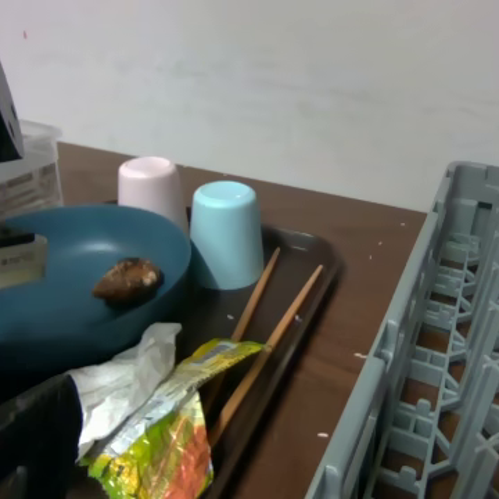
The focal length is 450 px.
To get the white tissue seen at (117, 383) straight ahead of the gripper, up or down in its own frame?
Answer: Down
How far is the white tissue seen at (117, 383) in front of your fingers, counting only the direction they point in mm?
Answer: About 136 millimetres
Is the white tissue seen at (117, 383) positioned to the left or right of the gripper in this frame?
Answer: Left
